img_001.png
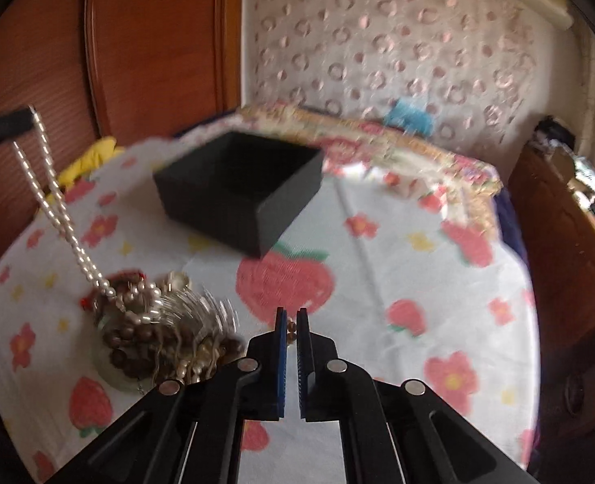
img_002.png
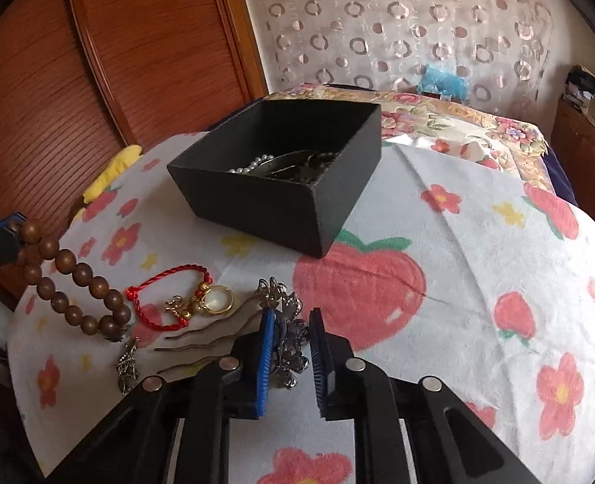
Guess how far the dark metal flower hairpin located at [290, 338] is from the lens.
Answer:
Roughly 0.115 m.
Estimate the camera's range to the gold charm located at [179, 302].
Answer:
0.150 m, roughly.
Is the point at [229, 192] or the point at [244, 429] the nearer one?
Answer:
The point at [244, 429], it seems.
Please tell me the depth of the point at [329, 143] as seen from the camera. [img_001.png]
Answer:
Roughly 1.051 m.
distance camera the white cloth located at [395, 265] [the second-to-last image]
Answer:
0.215 m, roughly.
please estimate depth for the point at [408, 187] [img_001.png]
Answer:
Somewhere near 0.775 m.
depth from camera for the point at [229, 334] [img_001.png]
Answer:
Approximately 0.154 m.
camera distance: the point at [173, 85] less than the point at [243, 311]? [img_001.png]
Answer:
No.
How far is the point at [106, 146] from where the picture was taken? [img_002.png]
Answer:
It's about 0.646 m away.
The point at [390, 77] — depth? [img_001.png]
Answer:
Close to 1.494 m.
